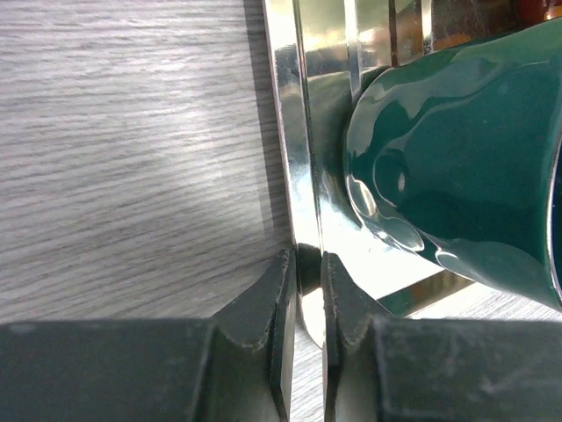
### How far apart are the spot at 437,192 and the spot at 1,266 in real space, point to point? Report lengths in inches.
The spot at 1,266 lies at a distance from the spot at 437,192 of about 4.8 inches.

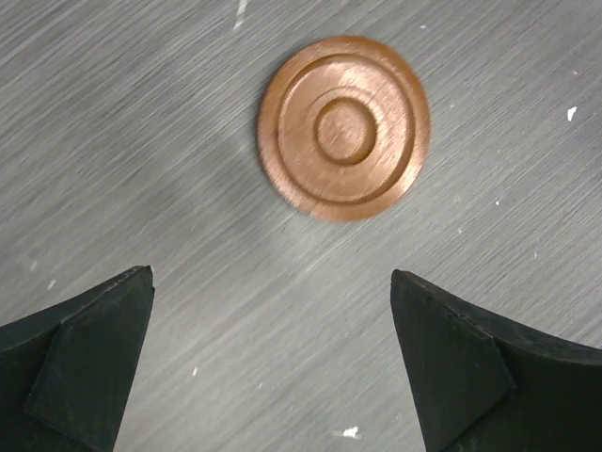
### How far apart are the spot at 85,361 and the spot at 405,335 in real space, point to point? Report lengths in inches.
The spot at 405,335 lies at a distance from the spot at 85,361 of about 3.8 inches.

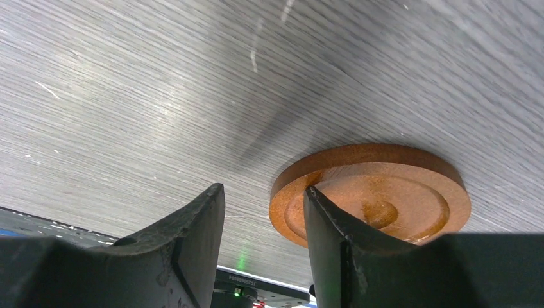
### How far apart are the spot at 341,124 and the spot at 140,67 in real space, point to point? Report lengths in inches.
The spot at 140,67 lies at a distance from the spot at 341,124 of about 3.4 inches.

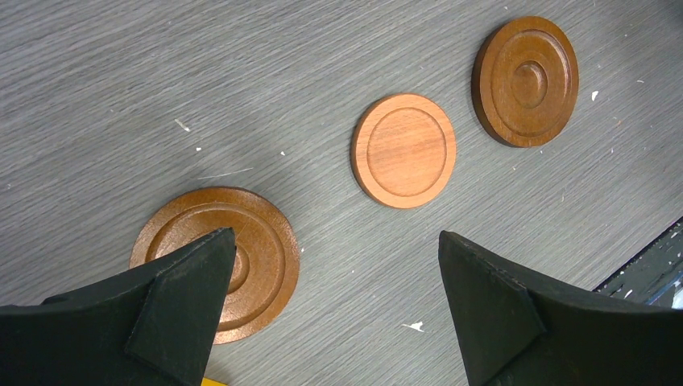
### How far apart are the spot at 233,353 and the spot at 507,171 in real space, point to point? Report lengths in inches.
The spot at 507,171 lies at a distance from the spot at 233,353 of about 10.8 inches.

